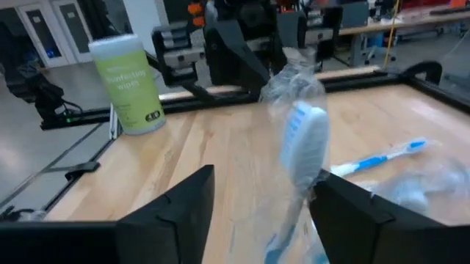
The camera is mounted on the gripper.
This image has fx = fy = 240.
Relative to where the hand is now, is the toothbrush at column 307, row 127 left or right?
right

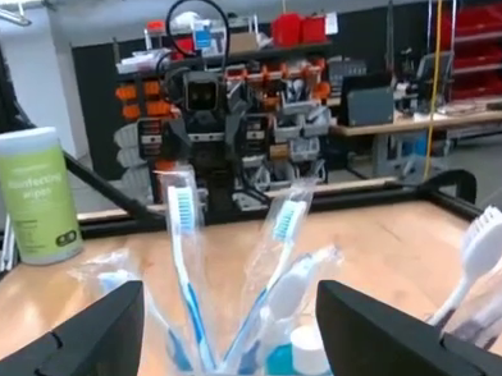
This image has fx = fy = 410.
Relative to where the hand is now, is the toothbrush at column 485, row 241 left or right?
right

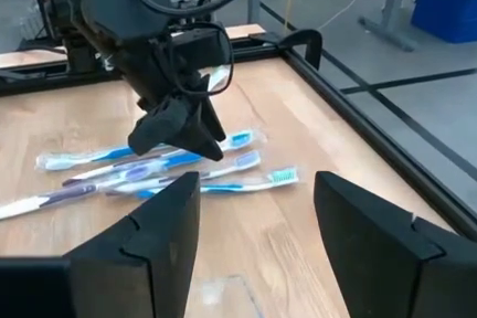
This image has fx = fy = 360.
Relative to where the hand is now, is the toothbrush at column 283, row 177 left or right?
right

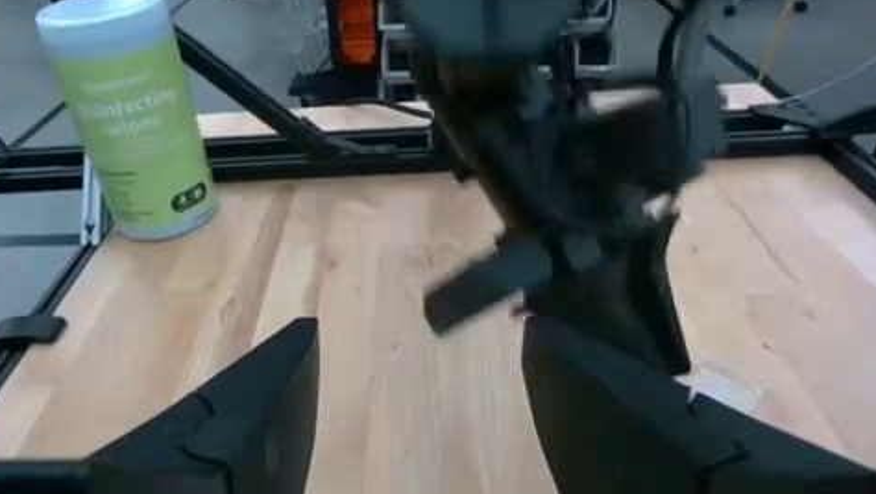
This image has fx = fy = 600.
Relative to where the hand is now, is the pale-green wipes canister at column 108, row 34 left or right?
left

